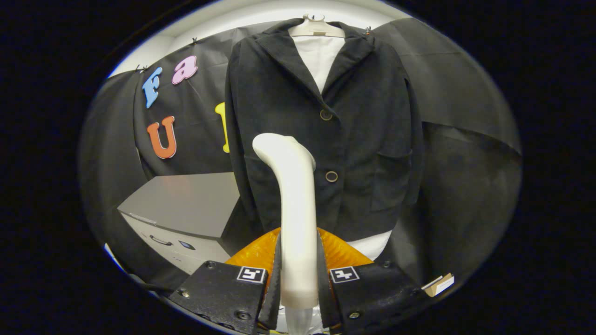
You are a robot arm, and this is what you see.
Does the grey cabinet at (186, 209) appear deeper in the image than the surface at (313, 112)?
yes
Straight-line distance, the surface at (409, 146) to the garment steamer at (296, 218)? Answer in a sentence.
The actual distance between the surface at (409, 146) and the garment steamer at (296, 218) is close to 10.9 inches.
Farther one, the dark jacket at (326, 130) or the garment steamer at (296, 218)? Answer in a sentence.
Between the dark jacket at (326, 130) and the garment steamer at (296, 218), the greater distance from the camera belongs to the dark jacket.
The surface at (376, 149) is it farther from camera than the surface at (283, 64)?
yes
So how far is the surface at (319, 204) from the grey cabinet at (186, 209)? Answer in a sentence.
As the crow flies, the surface at (319, 204) to the grey cabinet at (186, 209) is 13.0 inches.
